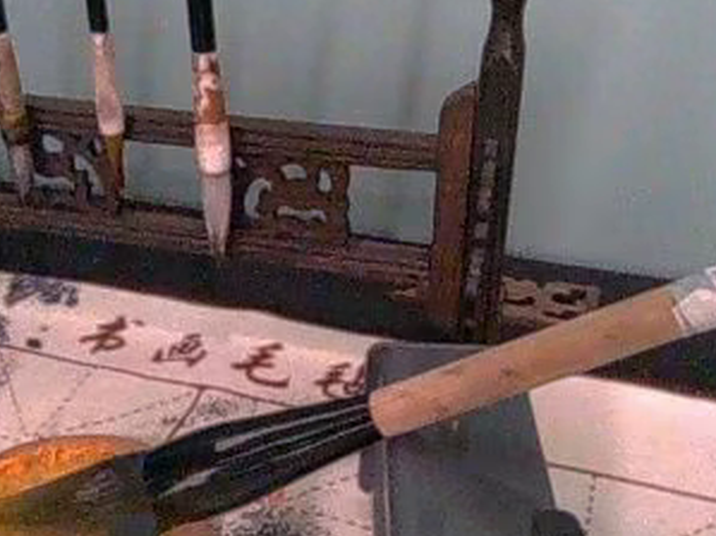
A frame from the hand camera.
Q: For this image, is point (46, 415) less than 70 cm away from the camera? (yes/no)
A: yes
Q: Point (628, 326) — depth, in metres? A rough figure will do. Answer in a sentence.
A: Point (628, 326) is at a depth of 0.23 m.
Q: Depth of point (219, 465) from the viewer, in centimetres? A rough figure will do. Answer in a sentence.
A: Looking through the camera, point (219, 465) is about 27 cm away.
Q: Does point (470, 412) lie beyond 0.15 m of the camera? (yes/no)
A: yes
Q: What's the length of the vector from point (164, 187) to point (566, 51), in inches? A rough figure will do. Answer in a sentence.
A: The Euclidean distance from point (164, 187) to point (566, 51) measures 9 in.
